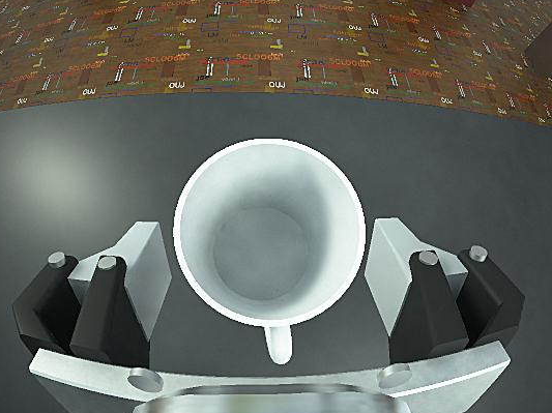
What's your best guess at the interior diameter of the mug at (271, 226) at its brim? 0.083 m
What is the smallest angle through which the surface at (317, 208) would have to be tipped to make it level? 87°
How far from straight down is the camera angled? 16°
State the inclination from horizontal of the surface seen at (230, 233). 0°
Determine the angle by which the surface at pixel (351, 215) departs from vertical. 2°
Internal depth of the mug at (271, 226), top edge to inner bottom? 0.100 m
